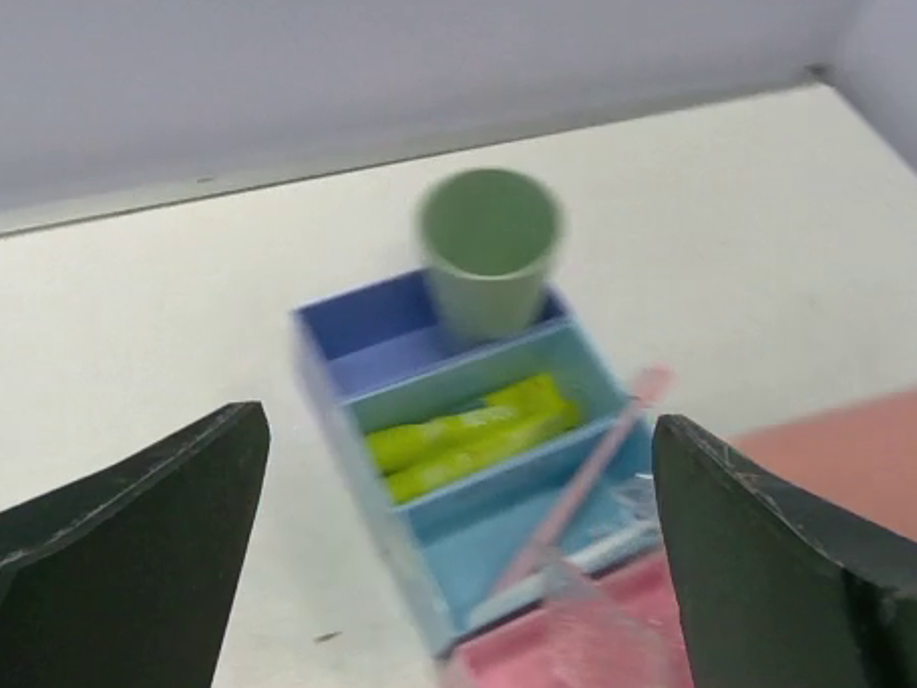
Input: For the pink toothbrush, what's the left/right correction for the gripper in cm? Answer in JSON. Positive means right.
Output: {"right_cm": 10.6}
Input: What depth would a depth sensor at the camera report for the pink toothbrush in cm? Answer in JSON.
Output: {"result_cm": 49.1}
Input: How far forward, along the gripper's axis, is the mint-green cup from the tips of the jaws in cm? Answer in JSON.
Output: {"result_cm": 30.2}
